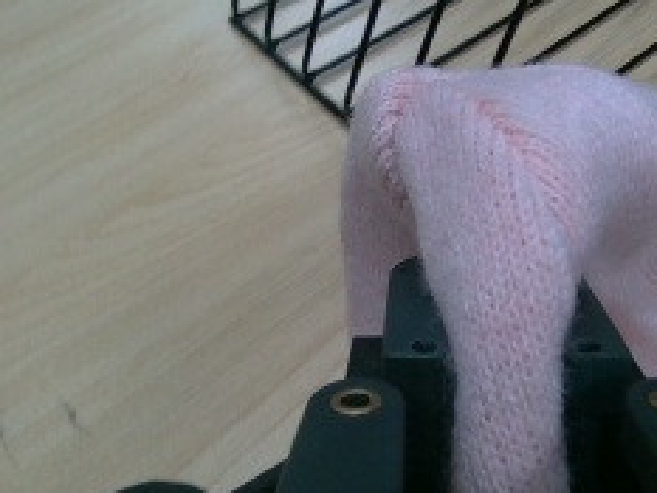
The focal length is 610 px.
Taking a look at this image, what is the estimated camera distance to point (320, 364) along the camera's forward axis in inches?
8.46

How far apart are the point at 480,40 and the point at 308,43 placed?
0.084 m

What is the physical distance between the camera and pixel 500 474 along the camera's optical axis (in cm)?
7.6

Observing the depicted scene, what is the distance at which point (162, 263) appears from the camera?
24.7cm

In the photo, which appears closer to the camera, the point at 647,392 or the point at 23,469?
the point at 647,392

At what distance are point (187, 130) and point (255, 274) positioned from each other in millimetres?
85

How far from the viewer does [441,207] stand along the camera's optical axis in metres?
0.092

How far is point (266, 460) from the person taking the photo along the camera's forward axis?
19.9cm

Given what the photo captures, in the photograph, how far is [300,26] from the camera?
316 millimetres

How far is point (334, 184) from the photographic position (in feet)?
0.850

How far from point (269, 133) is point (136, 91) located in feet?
0.237

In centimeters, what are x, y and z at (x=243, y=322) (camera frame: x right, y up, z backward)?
(-3.0, -2.8, -22.8)

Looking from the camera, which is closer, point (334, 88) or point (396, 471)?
point (396, 471)

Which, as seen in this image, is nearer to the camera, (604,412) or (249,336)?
(604,412)

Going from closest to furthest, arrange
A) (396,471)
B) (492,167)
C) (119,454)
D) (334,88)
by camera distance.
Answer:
(396,471), (492,167), (119,454), (334,88)

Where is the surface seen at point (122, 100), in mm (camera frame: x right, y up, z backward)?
(-94, 68, -303)

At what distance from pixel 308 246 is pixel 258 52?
4.77 inches

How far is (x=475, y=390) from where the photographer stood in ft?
0.262

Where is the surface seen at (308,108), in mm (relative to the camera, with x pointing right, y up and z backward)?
(-8, 63, -286)

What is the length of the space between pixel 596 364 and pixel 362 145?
2.33 inches

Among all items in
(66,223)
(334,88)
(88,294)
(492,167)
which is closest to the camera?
(492,167)

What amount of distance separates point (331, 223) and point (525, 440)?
17.7 cm

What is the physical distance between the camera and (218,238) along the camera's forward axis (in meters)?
0.251
